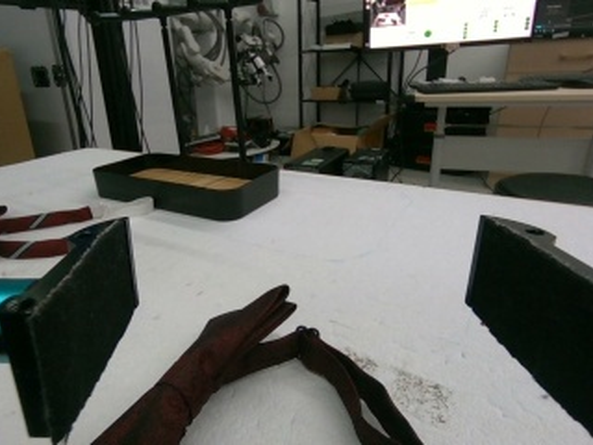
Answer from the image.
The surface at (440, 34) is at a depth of 159.1 centimetres.
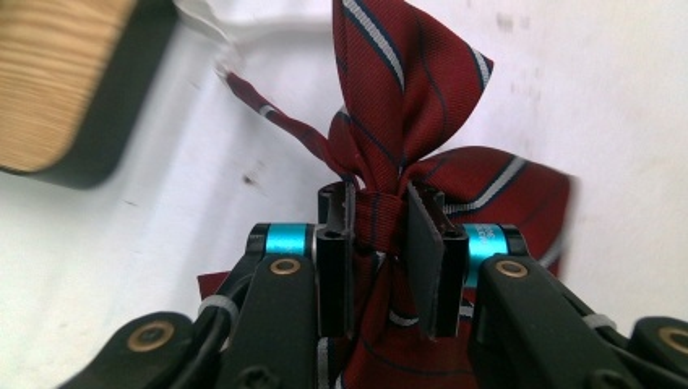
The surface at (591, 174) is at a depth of 15.5 centimetres.
